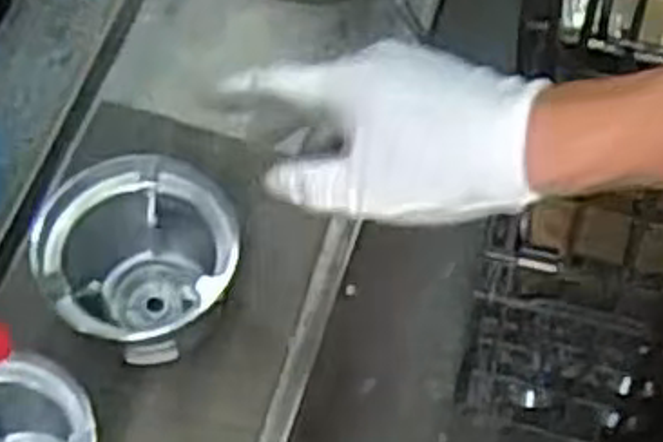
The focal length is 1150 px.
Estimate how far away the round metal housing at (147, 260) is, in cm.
57.3
